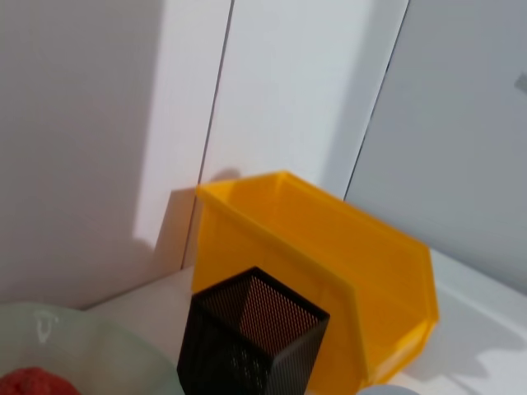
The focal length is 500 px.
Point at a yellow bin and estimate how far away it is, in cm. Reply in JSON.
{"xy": [273, 222], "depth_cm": 59.0}
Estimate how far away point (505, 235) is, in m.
0.773
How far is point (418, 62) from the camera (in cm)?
80.2
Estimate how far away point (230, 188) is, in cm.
52.4
